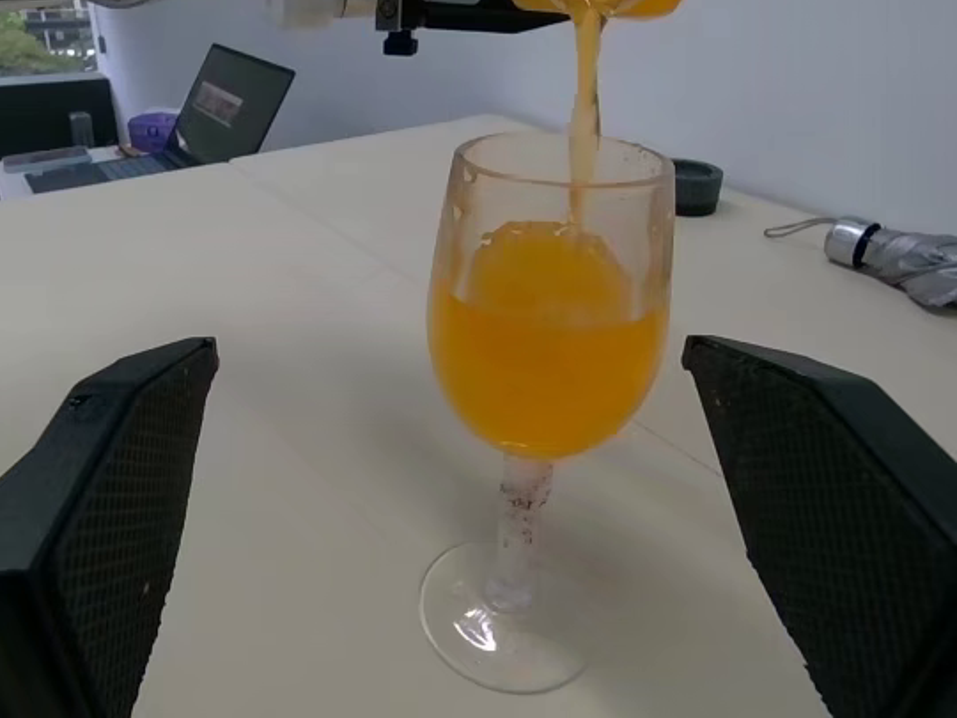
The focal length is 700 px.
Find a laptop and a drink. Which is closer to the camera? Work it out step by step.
Laptop: at (234, 101), depth ≈ 118.3 cm
Drink: at (544, 353), depth ≈ 18.7 cm
Comparison: 18.7 < 118.3
Answer: drink
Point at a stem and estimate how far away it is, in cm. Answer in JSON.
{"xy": [509, 589], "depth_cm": 26.2}
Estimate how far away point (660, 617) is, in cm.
25.8
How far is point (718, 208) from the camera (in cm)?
65.2
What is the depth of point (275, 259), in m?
0.55
